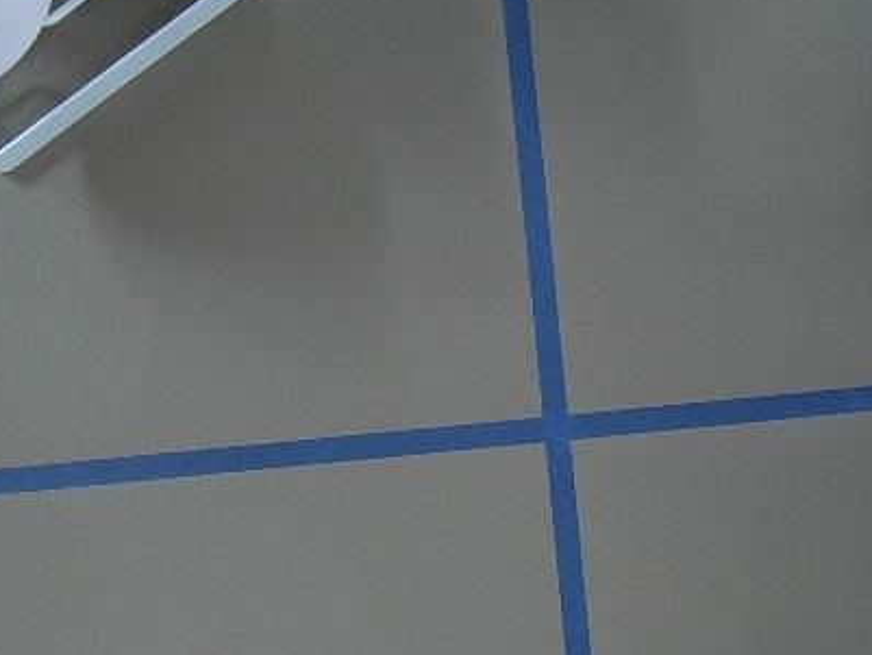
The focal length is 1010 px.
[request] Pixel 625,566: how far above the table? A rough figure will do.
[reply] 0 centimetres
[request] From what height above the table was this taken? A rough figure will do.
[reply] 40 centimetres
